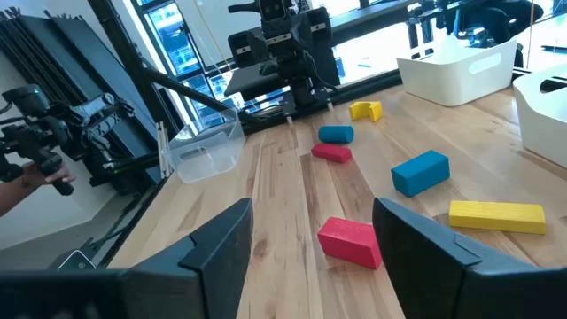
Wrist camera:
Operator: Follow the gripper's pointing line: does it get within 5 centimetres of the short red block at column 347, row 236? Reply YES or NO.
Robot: NO.
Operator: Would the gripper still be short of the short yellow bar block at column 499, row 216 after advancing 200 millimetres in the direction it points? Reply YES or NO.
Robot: NO.
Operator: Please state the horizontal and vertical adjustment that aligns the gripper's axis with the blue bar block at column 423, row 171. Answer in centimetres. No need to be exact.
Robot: Right: 15 centimetres and down: 7 centimetres.
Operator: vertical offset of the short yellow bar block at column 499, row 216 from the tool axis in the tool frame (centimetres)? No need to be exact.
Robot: Down: 8 centimetres.
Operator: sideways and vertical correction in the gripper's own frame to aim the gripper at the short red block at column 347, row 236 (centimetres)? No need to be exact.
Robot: Right: 5 centimetres and down: 11 centimetres.
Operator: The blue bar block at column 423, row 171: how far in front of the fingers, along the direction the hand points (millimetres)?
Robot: Approx. 213 millimetres.
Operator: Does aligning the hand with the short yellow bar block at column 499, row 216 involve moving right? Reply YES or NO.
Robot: YES.
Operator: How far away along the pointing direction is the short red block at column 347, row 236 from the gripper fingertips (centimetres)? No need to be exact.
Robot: Approx. 14 centimetres.
